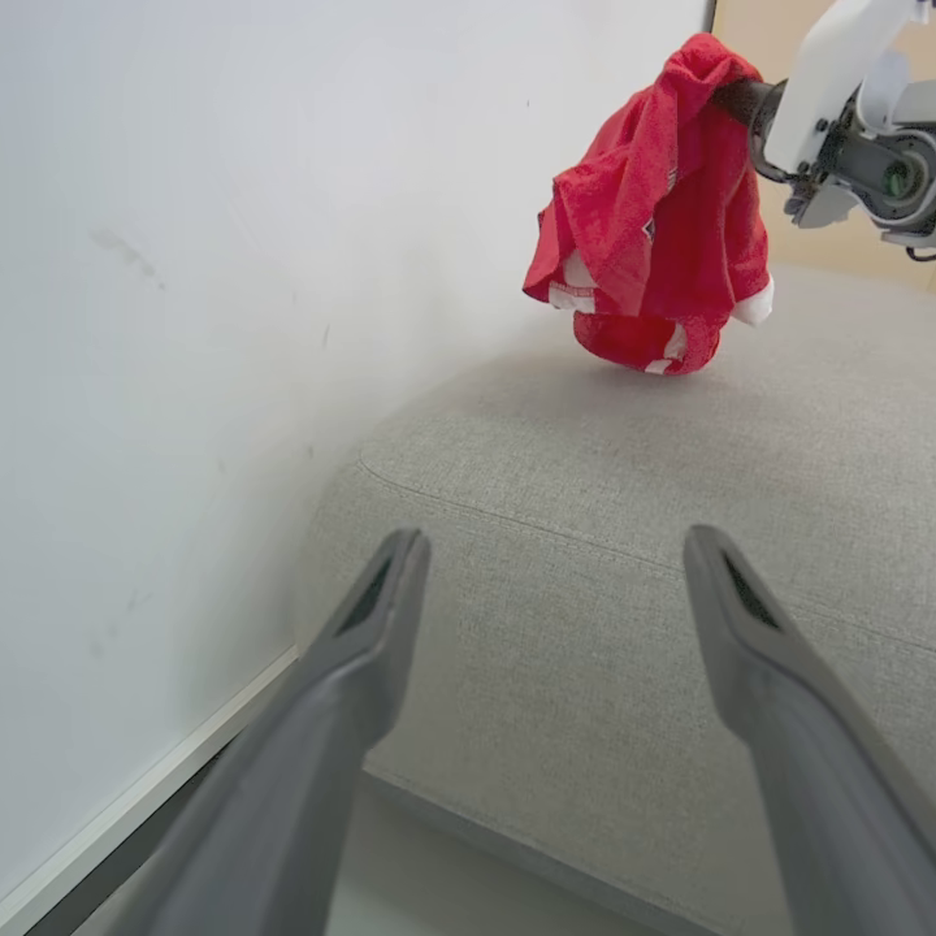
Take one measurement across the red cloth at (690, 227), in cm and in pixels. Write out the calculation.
Real size ≈ 16.1 cm
Endpoints: (596, 139), (767, 299)
Size in pixels = sqrt((767 - 596)^2 + (299 - 139)^2) = 234 px
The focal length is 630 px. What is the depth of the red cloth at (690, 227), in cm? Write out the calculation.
Depth = focal length * real size / size in pixels = 630 * 16.1 / 234 = 43.3 cm
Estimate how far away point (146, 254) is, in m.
0.375
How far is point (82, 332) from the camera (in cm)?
35.2
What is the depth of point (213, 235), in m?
0.414
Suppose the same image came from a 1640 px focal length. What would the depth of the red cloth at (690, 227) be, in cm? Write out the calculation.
Depth = focal length * real size / size in pixels = 1640 * 16.1 / 234 = 112.8 cm
